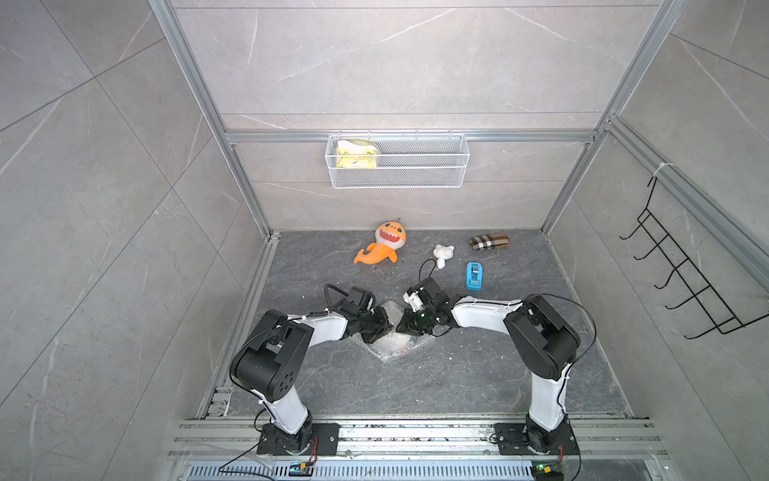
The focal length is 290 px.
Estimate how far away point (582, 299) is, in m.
1.071
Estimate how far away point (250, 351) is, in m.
0.490
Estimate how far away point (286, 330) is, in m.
0.533
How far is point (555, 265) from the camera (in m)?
1.146
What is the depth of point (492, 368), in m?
0.868
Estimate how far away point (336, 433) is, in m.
0.755
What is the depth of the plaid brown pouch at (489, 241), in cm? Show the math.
Endpoints: (468, 241), (510, 241)
True span ~ 16.8 cm
Span in pixels = 510 - 468 = 42 px
Depth = focal length * true span / span in pixels = 290 * 16.8 / 42 = 116.0 cm
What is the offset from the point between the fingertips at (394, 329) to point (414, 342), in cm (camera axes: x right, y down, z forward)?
6.1, 3.2, -2.5
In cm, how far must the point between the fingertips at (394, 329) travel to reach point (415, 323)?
11.0
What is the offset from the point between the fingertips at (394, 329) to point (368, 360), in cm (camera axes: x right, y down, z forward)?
-7.9, 8.4, -4.1
